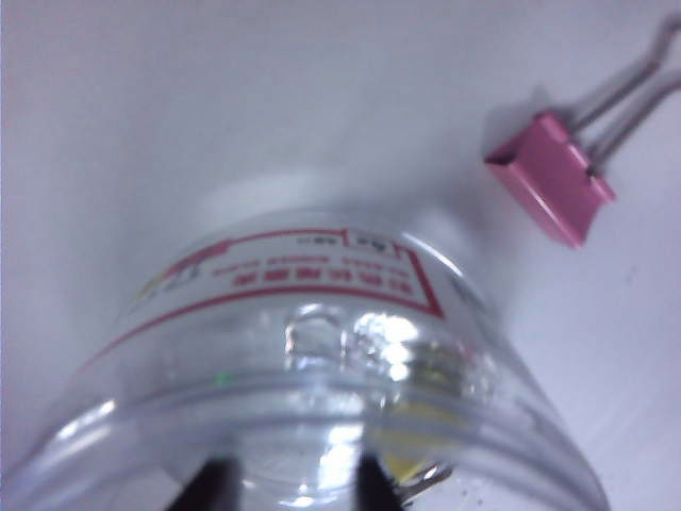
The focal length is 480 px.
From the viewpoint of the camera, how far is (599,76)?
0.106 metres

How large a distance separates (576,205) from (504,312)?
0.034 m

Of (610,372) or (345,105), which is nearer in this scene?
(345,105)

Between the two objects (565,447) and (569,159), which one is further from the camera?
(565,447)

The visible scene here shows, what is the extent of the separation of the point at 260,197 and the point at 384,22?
0.046 metres

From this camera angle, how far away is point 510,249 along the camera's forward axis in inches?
4.74

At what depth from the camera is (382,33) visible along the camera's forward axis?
0.100 meters

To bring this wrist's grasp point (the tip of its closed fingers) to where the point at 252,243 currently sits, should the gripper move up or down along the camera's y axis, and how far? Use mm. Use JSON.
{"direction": "up", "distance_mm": 40}

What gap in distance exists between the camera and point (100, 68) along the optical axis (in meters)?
0.099

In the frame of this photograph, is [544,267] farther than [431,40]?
Yes

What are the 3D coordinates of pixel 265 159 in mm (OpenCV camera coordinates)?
(-18, -21, 108)

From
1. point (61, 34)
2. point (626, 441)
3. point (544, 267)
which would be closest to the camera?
point (61, 34)

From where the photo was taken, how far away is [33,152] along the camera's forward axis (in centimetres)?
10.5

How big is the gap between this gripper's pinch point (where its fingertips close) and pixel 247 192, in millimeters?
55

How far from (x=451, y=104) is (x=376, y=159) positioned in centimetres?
2.0

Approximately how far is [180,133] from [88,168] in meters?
0.022

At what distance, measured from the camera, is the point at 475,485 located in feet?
0.494

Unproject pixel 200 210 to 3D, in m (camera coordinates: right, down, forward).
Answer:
(-0.034, -0.010, 0.112)

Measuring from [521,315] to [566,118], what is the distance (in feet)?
0.166

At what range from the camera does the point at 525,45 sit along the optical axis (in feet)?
0.338

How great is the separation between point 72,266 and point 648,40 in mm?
139

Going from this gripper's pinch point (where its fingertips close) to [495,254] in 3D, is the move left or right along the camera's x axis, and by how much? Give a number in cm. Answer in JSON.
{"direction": "right", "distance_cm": 4.6}

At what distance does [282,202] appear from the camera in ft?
0.367

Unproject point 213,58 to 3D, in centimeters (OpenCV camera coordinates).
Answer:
(-2.7, -4.0, 10.0)

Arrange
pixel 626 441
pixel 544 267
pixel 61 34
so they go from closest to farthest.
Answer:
pixel 61 34
pixel 544 267
pixel 626 441

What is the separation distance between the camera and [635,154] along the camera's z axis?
4.46 inches

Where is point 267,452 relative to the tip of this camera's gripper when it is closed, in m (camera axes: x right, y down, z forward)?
(-0.012, 0.014, 0.030)
